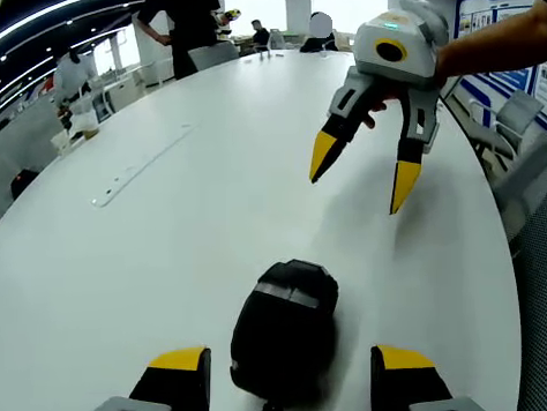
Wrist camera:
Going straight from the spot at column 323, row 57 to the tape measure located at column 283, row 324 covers 155 centimeters.
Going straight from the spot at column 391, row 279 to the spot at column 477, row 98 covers 389 centimeters.
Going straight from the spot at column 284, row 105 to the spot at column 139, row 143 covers 36 centimeters.
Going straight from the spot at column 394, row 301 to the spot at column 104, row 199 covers 45 centimeters.
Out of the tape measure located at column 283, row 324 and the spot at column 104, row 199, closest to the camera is the tape measure located at column 283, row 324.
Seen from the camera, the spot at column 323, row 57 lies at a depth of 128 centimeters.
